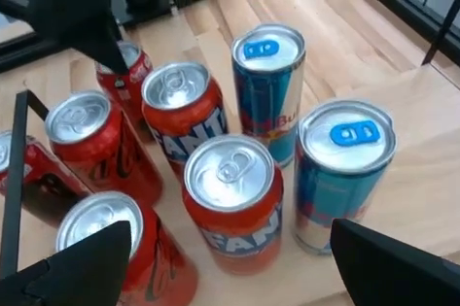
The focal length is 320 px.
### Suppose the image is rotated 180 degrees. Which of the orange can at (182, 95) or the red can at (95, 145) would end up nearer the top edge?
The red can

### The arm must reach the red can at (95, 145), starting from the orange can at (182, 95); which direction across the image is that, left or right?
Left

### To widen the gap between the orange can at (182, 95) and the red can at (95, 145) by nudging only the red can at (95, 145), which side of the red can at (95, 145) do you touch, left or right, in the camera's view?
Right

